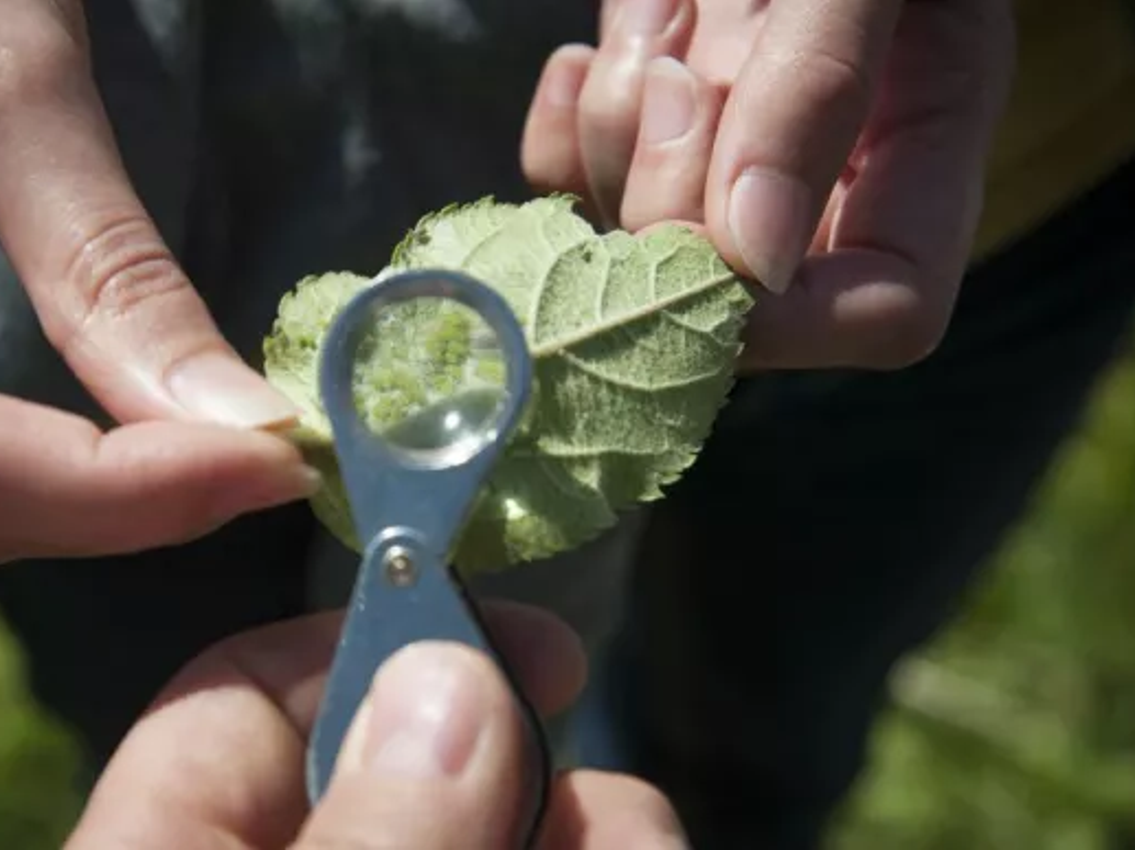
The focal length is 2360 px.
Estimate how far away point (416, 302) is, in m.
0.248
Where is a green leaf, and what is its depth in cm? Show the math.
Position in the image: (585, 363)
Endpoints: (277, 385), (738, 350)
Span in pixels = √((738 − 277)² + (385 − 350)²) = 462 px
True span ≈ 5.1 cm
Depth = focal length × true span / span in pixels = 2360 × 5.1 / 462 = 26.1 cm
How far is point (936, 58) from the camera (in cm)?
28.2
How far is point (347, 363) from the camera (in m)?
0.245
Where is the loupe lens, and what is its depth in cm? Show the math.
Position in the image: (429, 376)
Endpoints: (391, 304), (466, 446)
Span in pixels = √((466 − 391)² + (446 − 304)²) = 161 px
True span ≈ 1.7 cm
Depth = focal length × true span / span in pixels = 2360 × 1.7 / 161 = 24.9 cm
